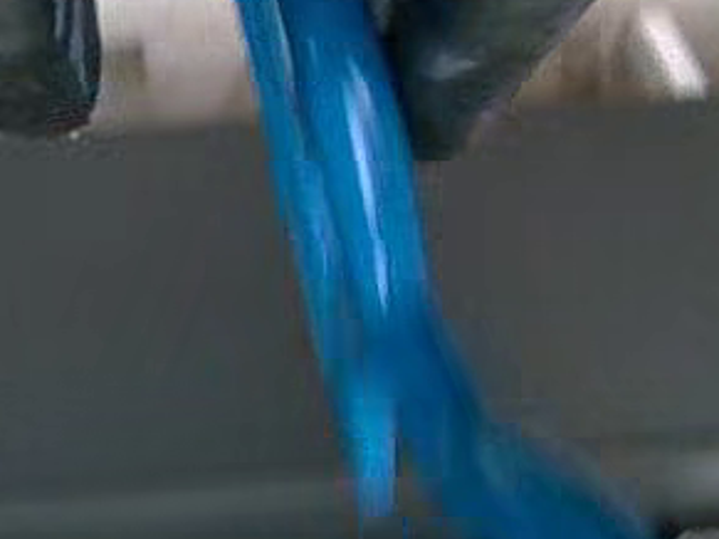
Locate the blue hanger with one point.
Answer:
(305, 102)

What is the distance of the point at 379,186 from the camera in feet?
0.267

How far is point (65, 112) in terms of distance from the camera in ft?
0.305

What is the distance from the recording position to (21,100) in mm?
86

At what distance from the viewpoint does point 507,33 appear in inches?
3.04

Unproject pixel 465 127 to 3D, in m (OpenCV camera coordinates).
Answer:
(0.010, -0.013, 0.094)

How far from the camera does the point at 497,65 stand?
8.2 centimetres

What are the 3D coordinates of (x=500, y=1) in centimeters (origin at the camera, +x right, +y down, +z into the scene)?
(1.0, -2.0, 7.4)

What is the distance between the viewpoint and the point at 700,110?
2.945 feet

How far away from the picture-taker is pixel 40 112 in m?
0.090

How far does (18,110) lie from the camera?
0.088 m
